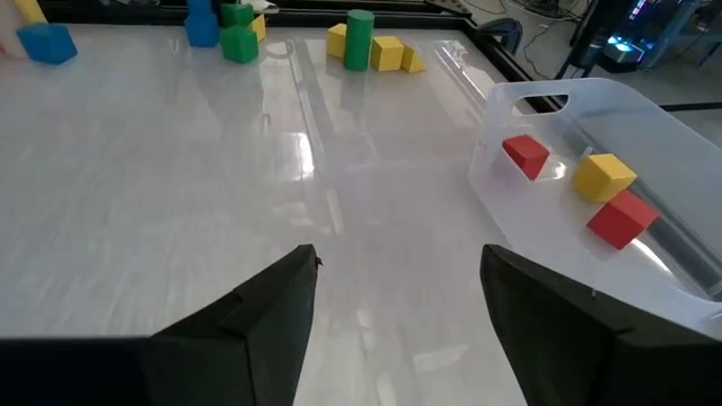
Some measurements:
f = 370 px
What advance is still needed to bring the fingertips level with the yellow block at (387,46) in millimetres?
Approx. 386 millimetres.
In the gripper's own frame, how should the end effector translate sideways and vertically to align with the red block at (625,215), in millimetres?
Right: 190 millimetres, then down: 50 millimetres.
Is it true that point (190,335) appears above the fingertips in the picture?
No.
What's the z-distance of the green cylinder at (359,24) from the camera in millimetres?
Approx. 415 millimetres.
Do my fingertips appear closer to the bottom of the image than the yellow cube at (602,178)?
Yes.
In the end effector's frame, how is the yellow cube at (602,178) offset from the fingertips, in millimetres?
Right: 196 millimetres, then down: 34 millimetres, then forward: 203 millimetres.
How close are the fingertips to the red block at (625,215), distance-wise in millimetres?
Approx. 253 millimetres.
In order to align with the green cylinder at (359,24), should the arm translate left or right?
Left.
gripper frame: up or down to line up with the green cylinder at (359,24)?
Up.
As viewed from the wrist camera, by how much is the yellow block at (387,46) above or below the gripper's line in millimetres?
Up: 77 millimetres.
